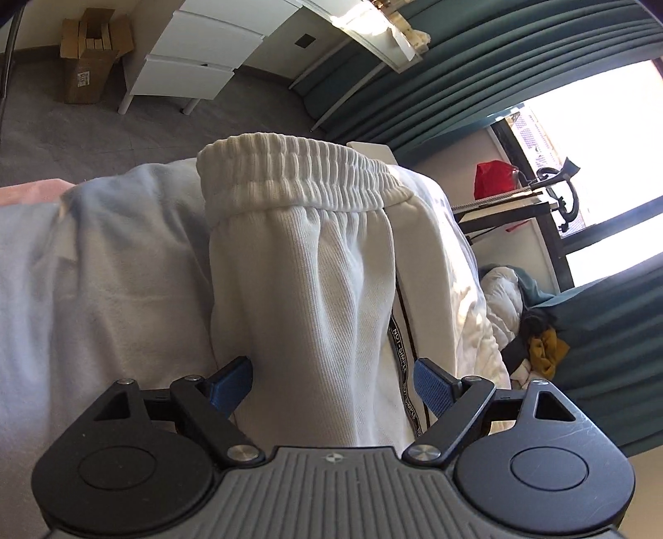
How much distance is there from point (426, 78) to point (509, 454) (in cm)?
179.3

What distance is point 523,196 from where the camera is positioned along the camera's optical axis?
41.29 inches

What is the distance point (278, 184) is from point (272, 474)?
0.373 feet

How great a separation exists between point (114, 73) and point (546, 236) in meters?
2.216

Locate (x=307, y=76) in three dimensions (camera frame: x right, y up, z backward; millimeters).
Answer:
(-173, 1305, -1567)

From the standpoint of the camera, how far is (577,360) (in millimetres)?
1332

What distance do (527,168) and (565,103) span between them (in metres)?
0.515

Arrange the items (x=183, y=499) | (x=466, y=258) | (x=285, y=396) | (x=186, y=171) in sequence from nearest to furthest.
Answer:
1. (x=183, y=499)
2. (x=285, y=396)
3. (x=186, y=171)
4. (x=466, y=258)

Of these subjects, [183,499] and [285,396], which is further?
[285,396]

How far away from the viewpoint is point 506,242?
4.757 feet

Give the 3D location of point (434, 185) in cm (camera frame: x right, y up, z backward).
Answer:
(20.7, 21.7, -60.4)

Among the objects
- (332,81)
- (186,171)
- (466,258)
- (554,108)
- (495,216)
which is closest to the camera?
(186,171)

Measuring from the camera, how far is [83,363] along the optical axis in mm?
91

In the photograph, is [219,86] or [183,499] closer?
[183,499]

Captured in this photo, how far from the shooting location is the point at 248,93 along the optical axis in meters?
1.359

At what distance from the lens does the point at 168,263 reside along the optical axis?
0.445 ft

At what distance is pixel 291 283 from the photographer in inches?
5.08

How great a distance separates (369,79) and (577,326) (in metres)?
1.741

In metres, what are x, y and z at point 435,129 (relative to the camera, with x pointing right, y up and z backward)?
(0.524, 0.831, -1.406)

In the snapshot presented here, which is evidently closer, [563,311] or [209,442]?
[209,442]

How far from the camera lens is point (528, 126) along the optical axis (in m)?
1.298

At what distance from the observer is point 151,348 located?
0.118 m

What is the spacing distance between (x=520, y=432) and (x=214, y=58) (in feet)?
3.838
